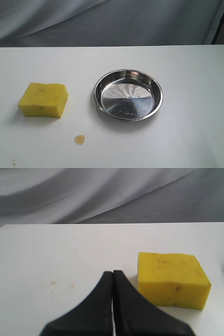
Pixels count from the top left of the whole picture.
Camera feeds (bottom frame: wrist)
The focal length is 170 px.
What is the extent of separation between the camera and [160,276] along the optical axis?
31.4 centimetres

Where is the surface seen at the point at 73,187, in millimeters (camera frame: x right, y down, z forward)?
(-232, -344, 1055)

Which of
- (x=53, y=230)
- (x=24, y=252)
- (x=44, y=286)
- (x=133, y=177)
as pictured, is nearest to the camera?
(x=44, y=286)

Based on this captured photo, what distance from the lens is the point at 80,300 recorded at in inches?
14.05

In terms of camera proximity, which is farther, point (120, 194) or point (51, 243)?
point (120, 194)

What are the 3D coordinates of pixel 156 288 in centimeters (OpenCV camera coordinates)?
(8.1, 7.9, 30.9)

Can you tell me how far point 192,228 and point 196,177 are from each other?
547 mm

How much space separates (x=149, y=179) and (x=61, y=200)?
55.9 centimetres

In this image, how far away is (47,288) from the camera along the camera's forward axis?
15.37 inches

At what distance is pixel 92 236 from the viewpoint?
602 mm

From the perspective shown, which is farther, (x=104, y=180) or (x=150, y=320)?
(x=104, y=180)

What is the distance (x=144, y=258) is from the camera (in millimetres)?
367

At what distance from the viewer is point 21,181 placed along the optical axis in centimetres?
103.6

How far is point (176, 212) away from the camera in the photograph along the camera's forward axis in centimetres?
112.9

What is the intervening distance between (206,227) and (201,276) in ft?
1.26

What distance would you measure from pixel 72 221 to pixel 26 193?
0.32m

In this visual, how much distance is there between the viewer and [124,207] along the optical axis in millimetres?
1120

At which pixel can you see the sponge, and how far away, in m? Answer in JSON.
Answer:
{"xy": [171, 278], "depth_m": 0.308}
